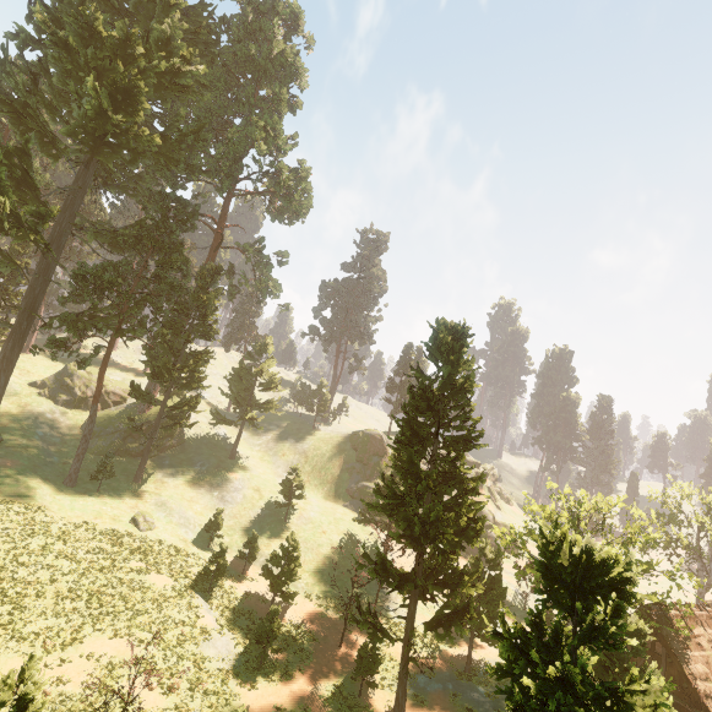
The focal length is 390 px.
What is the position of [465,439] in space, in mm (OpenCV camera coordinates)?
(6874, 5268, 24690)

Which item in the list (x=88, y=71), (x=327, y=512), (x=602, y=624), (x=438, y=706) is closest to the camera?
(x=602, y=624)

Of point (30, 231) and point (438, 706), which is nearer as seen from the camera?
point (438, 706)

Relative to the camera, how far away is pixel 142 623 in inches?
952

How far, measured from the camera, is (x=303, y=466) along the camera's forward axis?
57027 millimetres

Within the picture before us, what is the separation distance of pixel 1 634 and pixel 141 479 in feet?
69.3

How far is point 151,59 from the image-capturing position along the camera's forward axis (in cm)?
3787

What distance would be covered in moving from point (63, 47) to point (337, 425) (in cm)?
6338

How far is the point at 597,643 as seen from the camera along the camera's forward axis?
10803 mm

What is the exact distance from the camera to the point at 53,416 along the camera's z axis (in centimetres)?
4450

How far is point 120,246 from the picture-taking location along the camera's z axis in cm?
4092

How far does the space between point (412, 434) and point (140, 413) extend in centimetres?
3735

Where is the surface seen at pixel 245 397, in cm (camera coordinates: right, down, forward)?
(-1474, 562, 5258)

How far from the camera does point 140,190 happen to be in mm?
45026

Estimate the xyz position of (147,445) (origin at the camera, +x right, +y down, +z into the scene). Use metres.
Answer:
(-21.85, 9.42, 41.33)

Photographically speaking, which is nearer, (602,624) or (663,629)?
(602,624)

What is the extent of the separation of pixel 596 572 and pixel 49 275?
1841 inches

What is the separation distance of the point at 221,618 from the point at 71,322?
27.5 metres

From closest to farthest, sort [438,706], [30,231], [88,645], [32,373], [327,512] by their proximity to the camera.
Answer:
[88,645] → [438,706] → [30,231] → [327,512] → [32,373]

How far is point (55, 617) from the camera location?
885 inches

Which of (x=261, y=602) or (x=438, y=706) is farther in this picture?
(x=261, y=602)

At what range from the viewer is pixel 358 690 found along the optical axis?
25.4 meters

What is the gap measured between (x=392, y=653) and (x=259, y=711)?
10986mm
